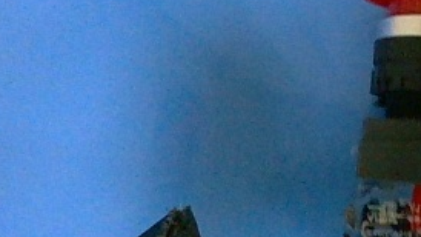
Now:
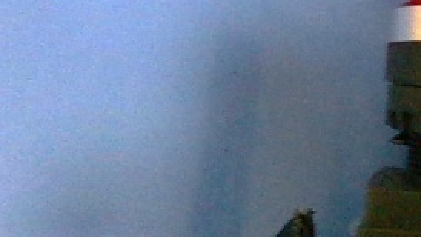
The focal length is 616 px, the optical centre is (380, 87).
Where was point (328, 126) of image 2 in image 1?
[324, 99]
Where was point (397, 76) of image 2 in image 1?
[380, 57]
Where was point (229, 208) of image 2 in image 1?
[256, 153]
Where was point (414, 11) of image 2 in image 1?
[392, 20]
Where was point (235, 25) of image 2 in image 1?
[263, 31]
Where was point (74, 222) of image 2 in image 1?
[144, 162]
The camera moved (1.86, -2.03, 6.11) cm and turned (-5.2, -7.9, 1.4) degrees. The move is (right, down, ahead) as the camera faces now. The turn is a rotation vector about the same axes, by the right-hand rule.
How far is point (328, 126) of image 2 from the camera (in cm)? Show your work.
Same point in image 1: (324, 99)
Lens distortion: small
Without the rotation = (324, 99) rotated by (5.2, 7.9, -1.4) degrees = (409, 43)
Shift in y = 43 − 126 = -83 px
Pixels from centre = 43 − 87 = -44 px
Depth = (focal length × move down − pixels from centre × move ahead) ÷ shift = (616 × (-2.03) − (-44) × 6.11) ÷ (-83) = (-1250.48 − (-268.84)) ÷ (-83) = -981.64 ÷ (-83) = 11.8 cm
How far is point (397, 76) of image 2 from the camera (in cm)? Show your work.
Same point in image 1: (380, 57)
Lens distortion: small
Without the rotation = (380, 57) rotated by (5.2, 7.9, -1.4) degrees = (464, -1)
Shift in y = -1 − 76 = -77 px
Pixels from centre = -1 − 87 = -88 px
Depth = (focal length × move down − pixels from centre × move ahead) ÷ shift = (616 × (-2.03) − (-88) × 6.11) ÷ (-77) = (-1250.48 − (-537.68)) ÷ (-77) = -712.8 ÷ (-77) = 9.3 cm
